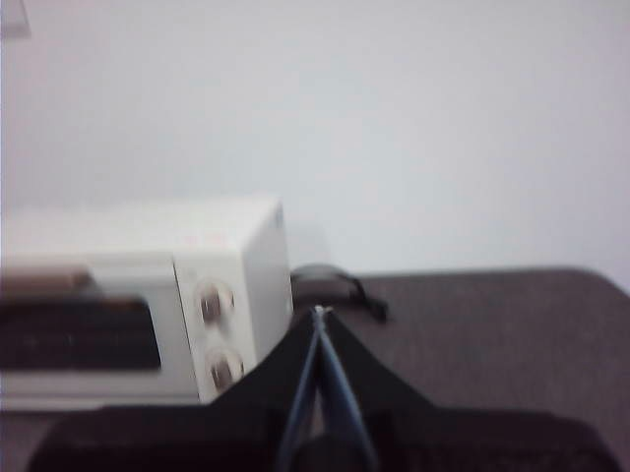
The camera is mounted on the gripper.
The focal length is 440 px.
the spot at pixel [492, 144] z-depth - 743mm
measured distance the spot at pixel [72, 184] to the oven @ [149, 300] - 499mm
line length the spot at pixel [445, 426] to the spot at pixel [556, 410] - 500mm
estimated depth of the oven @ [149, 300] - 427mm
